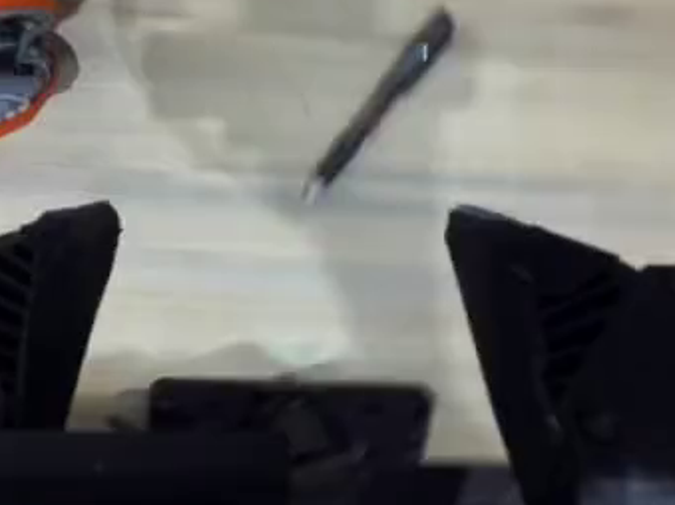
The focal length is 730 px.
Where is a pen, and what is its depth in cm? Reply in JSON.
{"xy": [435, 34], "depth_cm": 42.8}
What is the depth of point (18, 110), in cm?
36.0
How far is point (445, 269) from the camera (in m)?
0.494
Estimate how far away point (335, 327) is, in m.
0.499
